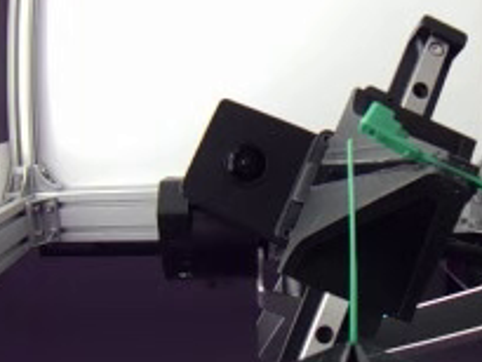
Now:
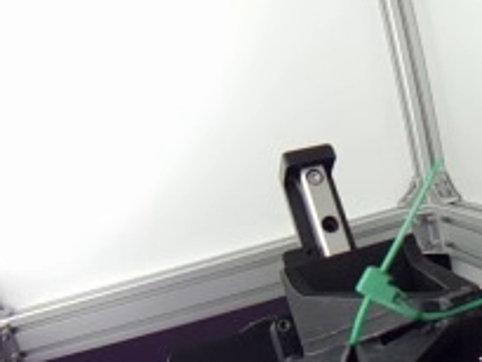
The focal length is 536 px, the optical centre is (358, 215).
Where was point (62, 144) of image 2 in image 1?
[153, 39]
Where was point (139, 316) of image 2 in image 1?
hidden
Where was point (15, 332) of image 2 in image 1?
[60, 207]
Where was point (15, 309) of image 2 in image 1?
[66, 185]
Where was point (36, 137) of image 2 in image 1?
[130, 27]
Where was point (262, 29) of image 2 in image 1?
out of view
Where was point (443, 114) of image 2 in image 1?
out of view
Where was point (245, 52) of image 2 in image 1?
out of view
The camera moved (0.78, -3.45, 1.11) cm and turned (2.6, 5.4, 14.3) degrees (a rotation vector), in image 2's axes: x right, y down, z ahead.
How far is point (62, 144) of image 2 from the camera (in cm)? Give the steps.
Match in image 1: (153, 39)
Lens distortion: too large to triangulate
Estimated depth ~ 68.9 cm
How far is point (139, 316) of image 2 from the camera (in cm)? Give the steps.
Match in image 1: hidden, so can't triangulate
Estimated depth ~ 72.7 cm
